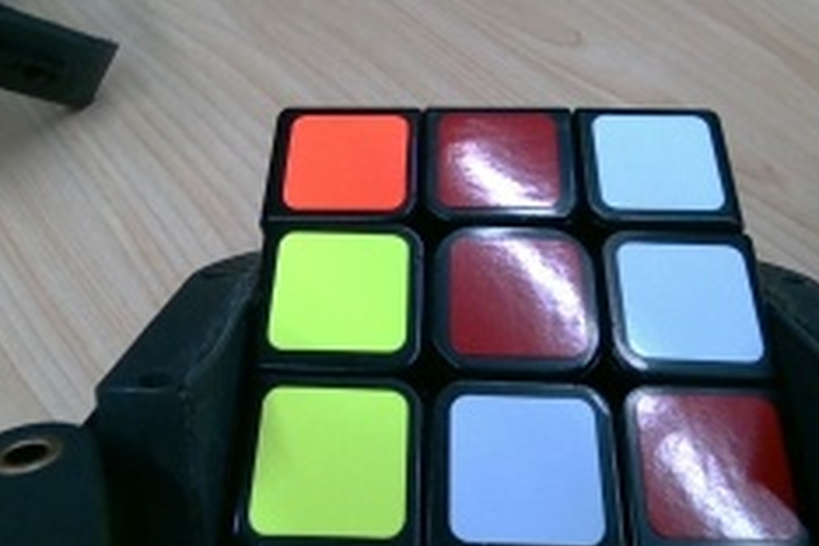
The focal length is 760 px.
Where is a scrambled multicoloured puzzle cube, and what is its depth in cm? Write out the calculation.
Pixel: (512, 474)
Endpoints: (253, 379), (768, 379)
Span in pixels = 768 − 253 = 515 px
True span ≈ 5.7 cm
Depth = focal length × true span ÷ span in pixels = 760 × 5.7 ÷ 515 = 8.4 cm
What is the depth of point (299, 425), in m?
0.08
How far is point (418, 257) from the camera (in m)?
0.09
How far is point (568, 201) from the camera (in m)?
0.10
